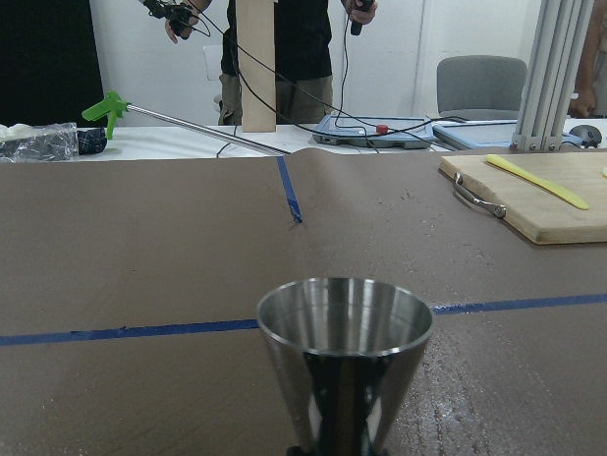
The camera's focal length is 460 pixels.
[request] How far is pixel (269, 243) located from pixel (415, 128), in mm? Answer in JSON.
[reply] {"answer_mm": 859}
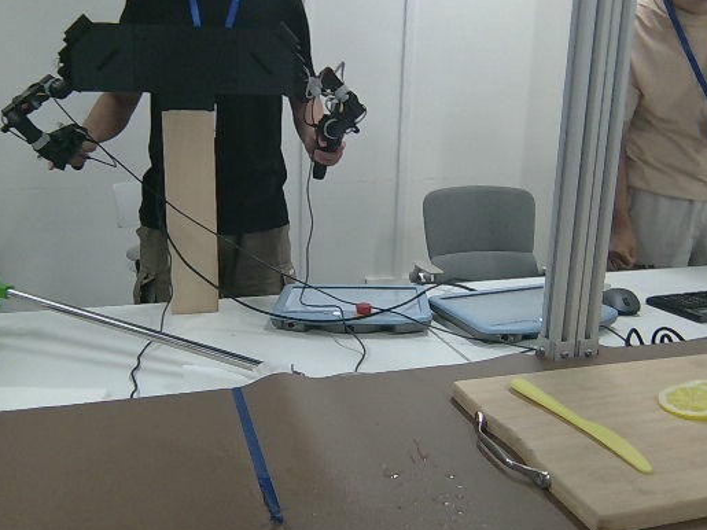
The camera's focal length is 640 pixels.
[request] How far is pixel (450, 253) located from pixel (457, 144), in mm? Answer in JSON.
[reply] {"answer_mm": 641}
